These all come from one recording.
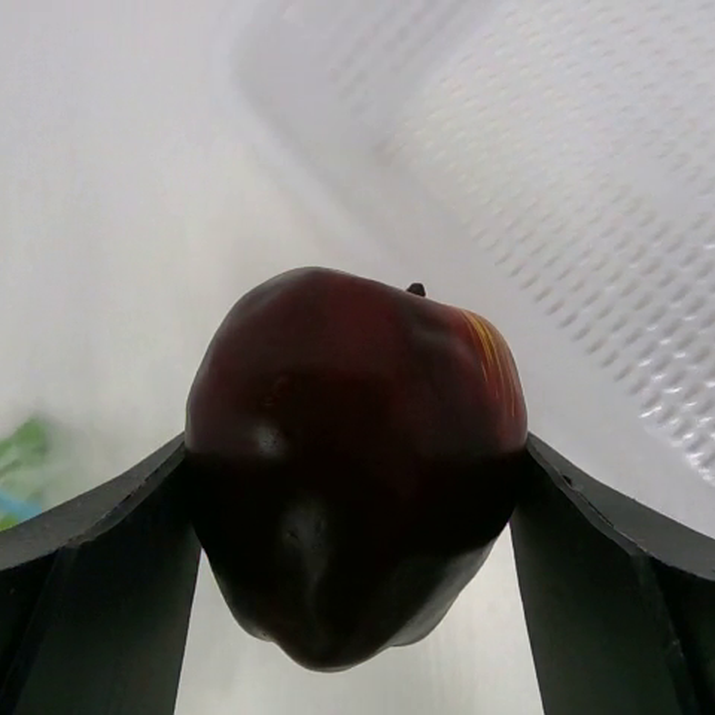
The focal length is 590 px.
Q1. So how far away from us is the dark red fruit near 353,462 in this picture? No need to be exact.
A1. It's about 10 centimeters away.

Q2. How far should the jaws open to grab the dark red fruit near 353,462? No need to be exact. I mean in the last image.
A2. Something like 7 centimeters.

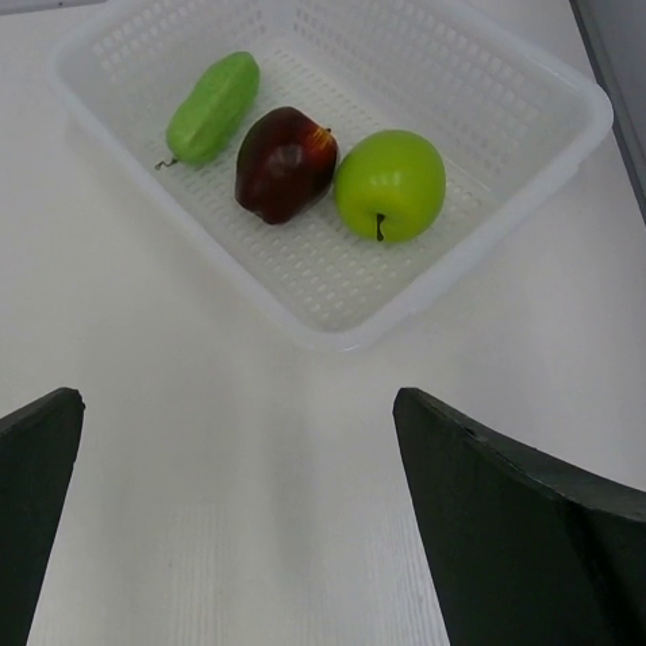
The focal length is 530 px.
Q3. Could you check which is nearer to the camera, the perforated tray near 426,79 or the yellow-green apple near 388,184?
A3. The yellow-green apple is in front.

